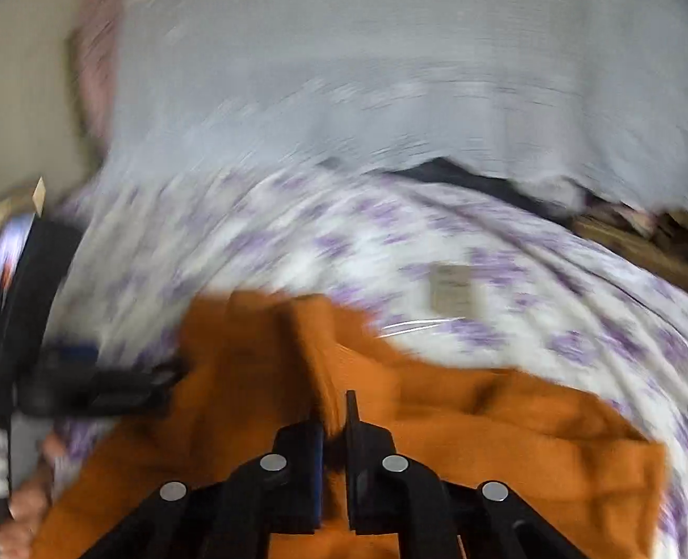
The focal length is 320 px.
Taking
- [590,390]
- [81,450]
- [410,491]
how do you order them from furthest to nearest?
[590,390] → [81,450] → [410,491]

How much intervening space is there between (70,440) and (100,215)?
0.565m

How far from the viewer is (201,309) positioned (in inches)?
8.37

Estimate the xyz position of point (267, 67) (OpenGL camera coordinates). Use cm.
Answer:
(-15.4, 45.6, -56.7)

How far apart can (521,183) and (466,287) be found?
1.053 ft

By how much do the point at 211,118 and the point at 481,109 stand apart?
1.919 feet

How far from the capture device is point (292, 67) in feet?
1.817

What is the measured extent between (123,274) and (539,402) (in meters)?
0.422

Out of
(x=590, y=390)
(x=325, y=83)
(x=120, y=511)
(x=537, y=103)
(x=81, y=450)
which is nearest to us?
(x=120, y=511)

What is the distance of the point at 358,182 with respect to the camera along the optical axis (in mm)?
476

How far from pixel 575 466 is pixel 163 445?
237mm

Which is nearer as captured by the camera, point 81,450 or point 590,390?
point 81,450

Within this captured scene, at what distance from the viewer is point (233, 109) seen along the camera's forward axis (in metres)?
0.640

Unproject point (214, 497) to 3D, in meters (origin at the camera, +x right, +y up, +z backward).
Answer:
(-0.030, -0.049, -0.057)

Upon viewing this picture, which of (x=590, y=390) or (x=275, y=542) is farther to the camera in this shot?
(x=590, y=390)

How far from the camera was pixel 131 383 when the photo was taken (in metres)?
0.141

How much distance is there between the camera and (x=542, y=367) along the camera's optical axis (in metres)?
0.216

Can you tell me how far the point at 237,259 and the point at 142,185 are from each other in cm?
55.2

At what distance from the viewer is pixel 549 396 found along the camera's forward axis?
180 mm

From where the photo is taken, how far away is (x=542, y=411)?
17.1cm

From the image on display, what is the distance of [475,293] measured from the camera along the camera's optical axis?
11.51 inches

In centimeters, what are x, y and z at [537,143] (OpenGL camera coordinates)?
(32.3, 23.9, -43.9)

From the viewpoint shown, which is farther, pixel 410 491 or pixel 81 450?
pixel 81 450
